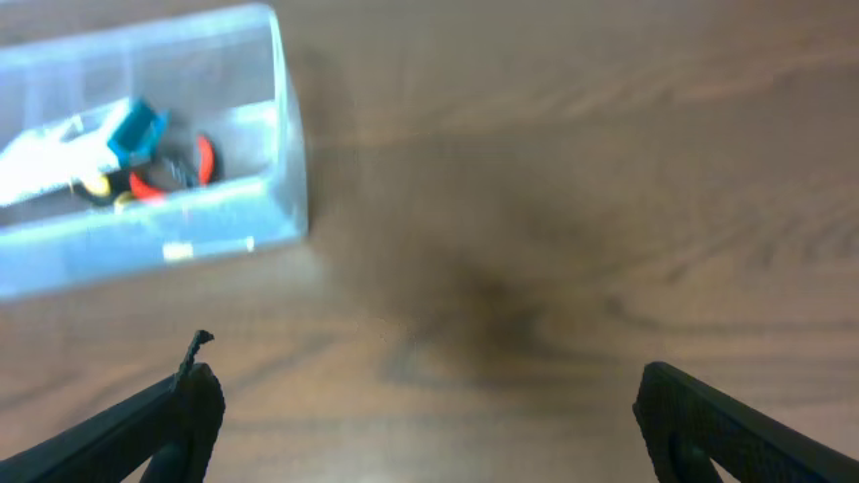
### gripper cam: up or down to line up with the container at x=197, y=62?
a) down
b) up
b)

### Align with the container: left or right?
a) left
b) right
a)

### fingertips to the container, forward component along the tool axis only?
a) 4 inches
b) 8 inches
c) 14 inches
c)

